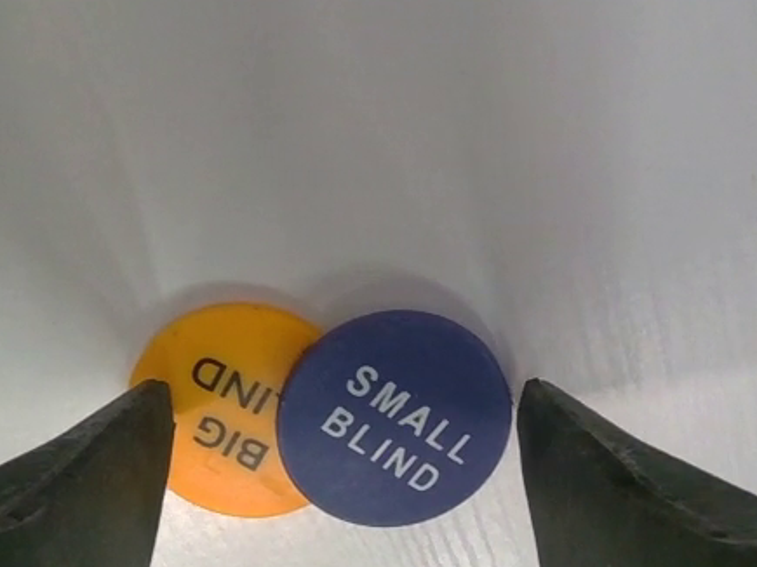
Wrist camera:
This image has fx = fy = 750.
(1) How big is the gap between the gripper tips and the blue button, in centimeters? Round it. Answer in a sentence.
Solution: From the end effector fingertips to the blue button it is 1 centimetre.
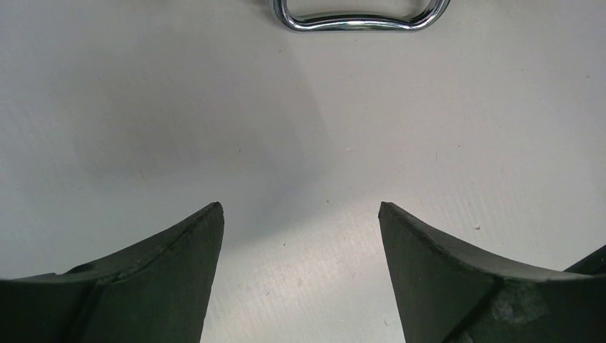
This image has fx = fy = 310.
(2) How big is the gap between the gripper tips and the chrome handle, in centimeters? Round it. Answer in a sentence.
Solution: From the end effector fingertips to the chrome handle it is 12 centimetres.
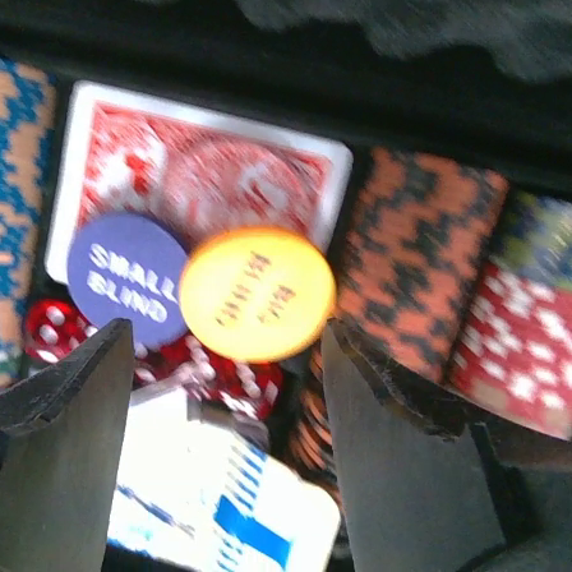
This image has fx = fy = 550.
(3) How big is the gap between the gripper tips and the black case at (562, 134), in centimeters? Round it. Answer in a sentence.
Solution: From the end effector fingertips to the black case it is 11 centimetres.
